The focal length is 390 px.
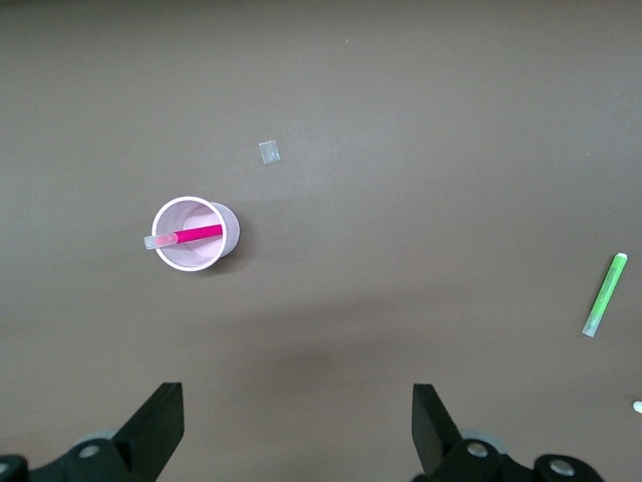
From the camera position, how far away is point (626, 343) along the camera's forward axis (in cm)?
57.8

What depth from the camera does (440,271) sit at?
0.562m

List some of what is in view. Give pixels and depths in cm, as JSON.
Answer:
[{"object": "small pale scrap", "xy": [268, 152], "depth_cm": 53.9}, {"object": "pink marker", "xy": [196, 234], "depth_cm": 50.2}, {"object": "pink cup", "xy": [230, 241], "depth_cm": 51.0}]

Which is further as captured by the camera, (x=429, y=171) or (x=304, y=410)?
(x=304, y=410)

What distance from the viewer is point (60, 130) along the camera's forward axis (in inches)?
20.97

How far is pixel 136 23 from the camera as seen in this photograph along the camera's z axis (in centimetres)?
51.9

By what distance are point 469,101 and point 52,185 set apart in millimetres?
594

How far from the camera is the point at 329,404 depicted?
1.910ft

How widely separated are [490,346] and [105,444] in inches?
22.39

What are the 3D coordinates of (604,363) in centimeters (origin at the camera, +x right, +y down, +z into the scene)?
(42.3, 17.7, 58.1)

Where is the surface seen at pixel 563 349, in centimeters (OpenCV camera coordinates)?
(35.8, 15.7, 57.8)

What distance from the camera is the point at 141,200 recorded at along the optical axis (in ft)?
1.788

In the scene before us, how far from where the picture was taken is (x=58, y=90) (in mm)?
527

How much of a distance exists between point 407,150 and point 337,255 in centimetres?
17.7

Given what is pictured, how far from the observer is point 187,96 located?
0.530 m

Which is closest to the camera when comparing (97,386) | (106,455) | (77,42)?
(106,455)

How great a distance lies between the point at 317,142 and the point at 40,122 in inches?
15.06
